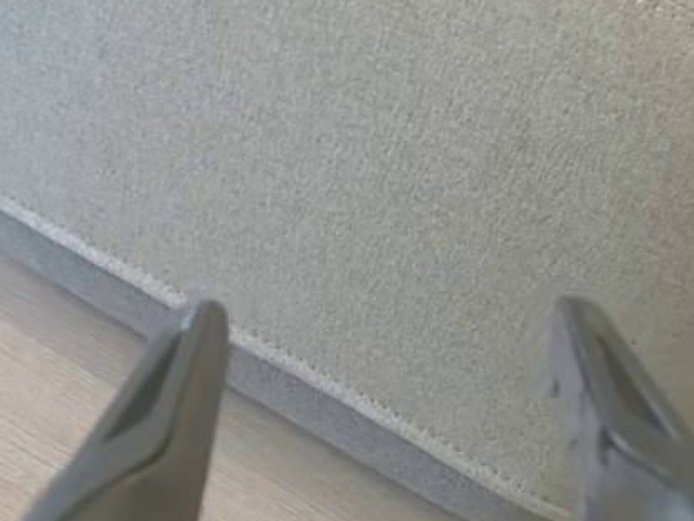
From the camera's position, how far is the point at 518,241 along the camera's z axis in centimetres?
29.6

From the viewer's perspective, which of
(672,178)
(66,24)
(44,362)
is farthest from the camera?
(44,362)

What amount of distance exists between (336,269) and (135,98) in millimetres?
110

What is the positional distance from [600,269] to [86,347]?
0.348 m

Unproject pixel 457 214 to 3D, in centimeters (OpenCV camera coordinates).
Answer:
(4.1, -1.7, 30.1)

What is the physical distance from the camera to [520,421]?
0.343 metres

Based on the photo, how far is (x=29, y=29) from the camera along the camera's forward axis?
0.356 meters

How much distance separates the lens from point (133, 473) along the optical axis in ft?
0.261

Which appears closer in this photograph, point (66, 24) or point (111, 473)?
point (111, 473)

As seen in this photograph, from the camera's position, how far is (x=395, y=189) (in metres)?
0.309

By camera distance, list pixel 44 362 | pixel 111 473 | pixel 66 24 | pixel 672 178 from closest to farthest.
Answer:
pixel 111 473, pixel 672 178, pixel 66 24, pixel 44 362

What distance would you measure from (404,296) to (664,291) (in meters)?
0.103

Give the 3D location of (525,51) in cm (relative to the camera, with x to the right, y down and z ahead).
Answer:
(5.9, -7.0, 26.8)

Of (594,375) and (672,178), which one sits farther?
(672,178)

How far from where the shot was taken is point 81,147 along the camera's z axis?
0.379m

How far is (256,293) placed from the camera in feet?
1.243

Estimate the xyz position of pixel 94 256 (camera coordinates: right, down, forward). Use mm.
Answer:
(-125, -2, 420)

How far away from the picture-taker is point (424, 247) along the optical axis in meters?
0.316

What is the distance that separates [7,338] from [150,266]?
162 millimetres

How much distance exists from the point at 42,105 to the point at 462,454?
245mm

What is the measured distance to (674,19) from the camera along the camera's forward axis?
10.04 inches

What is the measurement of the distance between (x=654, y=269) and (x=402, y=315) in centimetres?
10.6

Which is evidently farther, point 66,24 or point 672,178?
point 66,24
